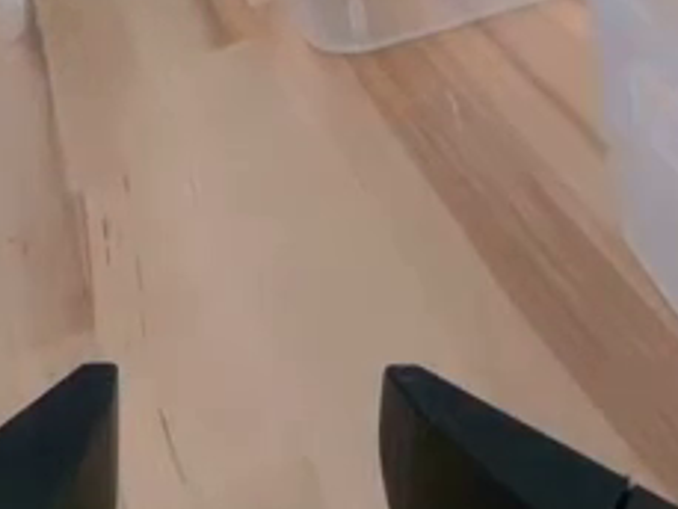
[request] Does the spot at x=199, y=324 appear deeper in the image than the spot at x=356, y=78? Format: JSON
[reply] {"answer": false}
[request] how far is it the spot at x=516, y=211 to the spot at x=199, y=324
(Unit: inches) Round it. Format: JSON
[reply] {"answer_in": 4}
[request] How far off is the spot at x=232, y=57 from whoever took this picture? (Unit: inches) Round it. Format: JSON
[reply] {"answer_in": 15}
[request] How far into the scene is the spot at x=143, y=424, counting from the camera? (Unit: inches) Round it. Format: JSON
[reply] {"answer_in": 10}
